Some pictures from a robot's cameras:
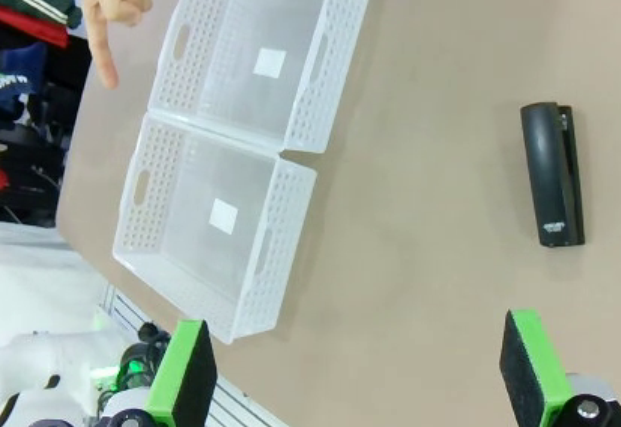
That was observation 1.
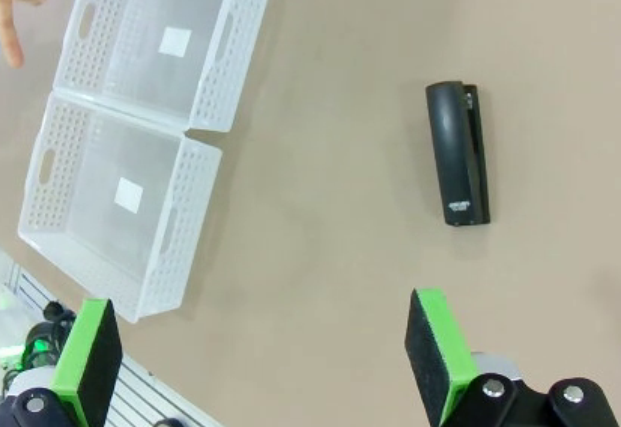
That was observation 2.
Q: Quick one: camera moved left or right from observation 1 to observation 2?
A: right
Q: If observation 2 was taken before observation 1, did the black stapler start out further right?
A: no
